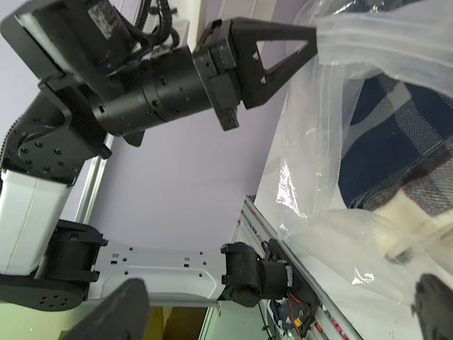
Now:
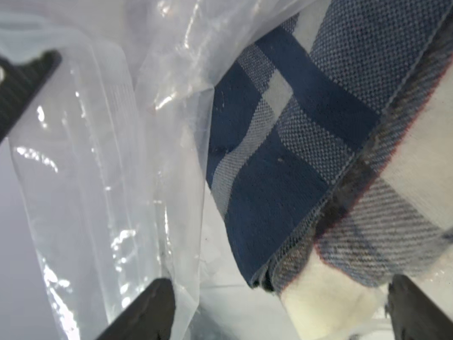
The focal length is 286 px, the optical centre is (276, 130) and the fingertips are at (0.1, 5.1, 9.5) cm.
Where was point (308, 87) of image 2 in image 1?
[422, 96]
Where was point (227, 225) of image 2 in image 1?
[341, 167]
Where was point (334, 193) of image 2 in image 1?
[422, 161]
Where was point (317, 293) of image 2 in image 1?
[394, 216]
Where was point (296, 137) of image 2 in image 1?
[407, 122]
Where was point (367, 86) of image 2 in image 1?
out of view
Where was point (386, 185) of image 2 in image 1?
out of view
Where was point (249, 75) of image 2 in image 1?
[380, 83]
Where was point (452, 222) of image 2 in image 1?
out of view
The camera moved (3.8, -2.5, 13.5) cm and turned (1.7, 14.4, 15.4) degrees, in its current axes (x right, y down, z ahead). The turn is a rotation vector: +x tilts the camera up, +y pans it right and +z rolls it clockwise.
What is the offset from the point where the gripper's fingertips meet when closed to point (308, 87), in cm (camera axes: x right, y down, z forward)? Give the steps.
Match in image 1: (422, 96)
Lens distortion: small, but non-square pixels can throw off triangulation
Depth ~ 15.9 cm
Right of the camera ~ 1.8 cm
Down from the camera ~ -2.2 cm
Offset = (right, down, depth) - fingertips = (1.8, -2.2, 15.9) - (0.1, 5.1, 9.5) = (1.7, -7.3, 6.4) cm
Is that point where the fingertips would close? no
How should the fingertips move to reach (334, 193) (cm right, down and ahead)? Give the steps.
Match in image 1: (422, 161)
Lens distortion: small
Corrected for the turn = (422, 161) rotated by (-1.7, -14.4, -15.4) degrees = (345, 139)
Parallax in y = 139 - 193 = -54 px
Pixels from centre = 139 - 130 = 9 px
Depth = (focal length * move down - pixels from centre * move ahead) / parallax = (286 * (-2.5) - 9 * 13.5) / (-54) = (-715 - 121.5) / (-54) = -836.5 / (-54) = 15.5 cm
Right of the camera ~ 3.1 cm
Down from the camera ~ 3.2 cm
Offset = (right, down, depth) - fingertips = (3.1, 3.2, 15.5) - (0.1, 5.1, 9.5) = (3.0, -1.9, 6.0) cm
Is that point where the fingertips would close? no
